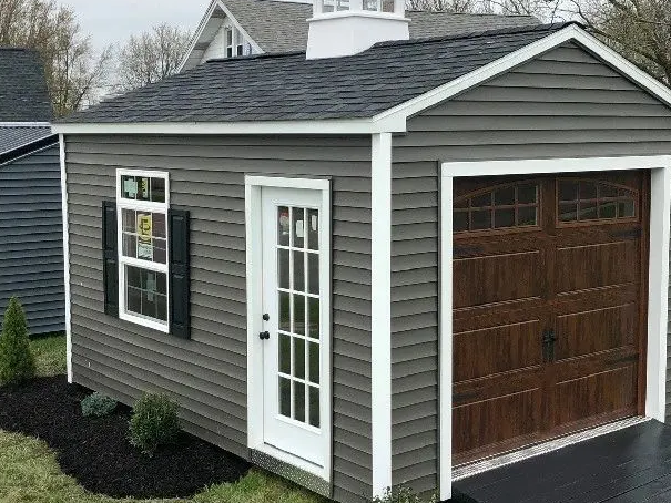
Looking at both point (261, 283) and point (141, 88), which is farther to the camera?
point (141, 88)

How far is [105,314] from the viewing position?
8763mm

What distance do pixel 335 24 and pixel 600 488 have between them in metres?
4.47

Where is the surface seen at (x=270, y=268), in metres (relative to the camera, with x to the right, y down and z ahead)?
(-0.47, 0.12, 6.81)

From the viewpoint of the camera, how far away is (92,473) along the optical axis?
282 inches

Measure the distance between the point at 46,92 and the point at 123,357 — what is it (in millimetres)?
19564

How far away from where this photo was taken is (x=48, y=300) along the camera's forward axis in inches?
461

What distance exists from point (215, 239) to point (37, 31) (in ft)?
124

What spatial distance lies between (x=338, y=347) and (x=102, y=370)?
11.6 feet

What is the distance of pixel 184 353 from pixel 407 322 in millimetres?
2487

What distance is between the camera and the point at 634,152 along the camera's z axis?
721 cm

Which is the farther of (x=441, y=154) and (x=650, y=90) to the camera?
(x=650, y=90)

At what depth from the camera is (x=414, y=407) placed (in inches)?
237

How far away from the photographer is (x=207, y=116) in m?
7.13

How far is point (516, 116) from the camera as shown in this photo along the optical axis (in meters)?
6.41

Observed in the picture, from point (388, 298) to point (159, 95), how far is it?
3901 mm

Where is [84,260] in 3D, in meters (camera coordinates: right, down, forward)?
(-2.36, 0.09, 9.04)

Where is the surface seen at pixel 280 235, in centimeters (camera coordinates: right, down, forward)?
(-39, -11, 674)

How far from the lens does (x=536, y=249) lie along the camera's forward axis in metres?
6.82

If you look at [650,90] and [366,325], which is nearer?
[366,325]

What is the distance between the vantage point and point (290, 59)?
28.3ft

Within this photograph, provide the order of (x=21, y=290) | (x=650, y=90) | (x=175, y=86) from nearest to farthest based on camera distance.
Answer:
1. (x=650, y=90)
2. (x=175, y=86)
3. (x=21, y=290)

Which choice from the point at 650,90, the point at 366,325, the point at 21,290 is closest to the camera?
the point at 366,325
